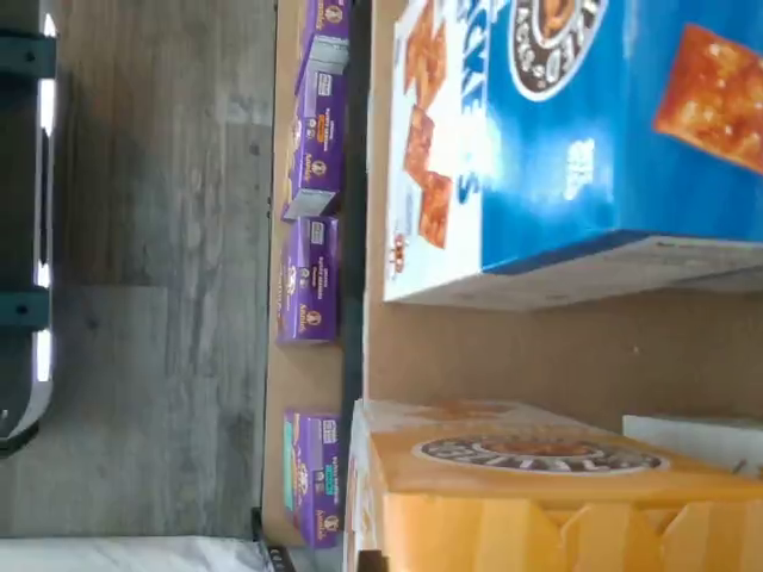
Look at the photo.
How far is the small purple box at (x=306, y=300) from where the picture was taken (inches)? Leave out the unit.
31.4

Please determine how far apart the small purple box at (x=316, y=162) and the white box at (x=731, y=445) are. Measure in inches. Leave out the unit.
23.8

